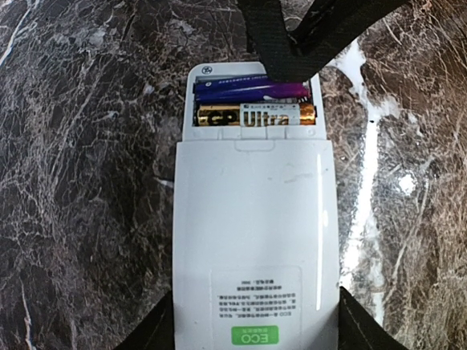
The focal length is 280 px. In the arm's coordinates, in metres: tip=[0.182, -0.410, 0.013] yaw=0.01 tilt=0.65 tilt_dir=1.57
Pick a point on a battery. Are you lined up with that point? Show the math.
Battery: pixel (245, 115)
Going straight down, the gripper lands at: (256, 304)
Offset right in the picture ≈ -0.003 m
Offset up in the picture ≈ 0.068 m
Picture right, in the arm's axes = (cos(yaw), sin(yaw)) = (cos(0.01), sin(0.01)) = (1.000, 0.010)
Picture up, in the arm's axes = (-sin(yaw), cos(yaw)) = (-0.010, 1.000)
Move = offset right · picture right + offset up · picture up = -0.003 · (1.000, 0.010) + 0.068 · (-0.010, 1.000) = (-0.004, 0.068) m
New position = tip + move = (0.182, -0.410) + (-0.004, 0.068) = (0.178, -0.342) m
Distance to move = √((-0.004)² + 0.068²) = 0.068 m
Lined up (within 0.02 m)? 0.068 ≥ 0.02, so no
